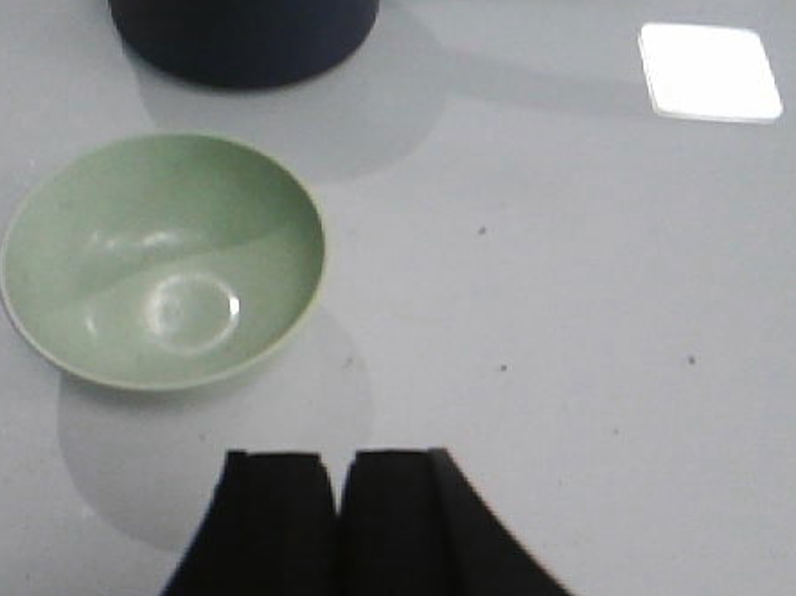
range to the green bowl at x=160, y=264: 17.2 inches
the green bowl at x=160, y=264 width (real): 5.3 inches
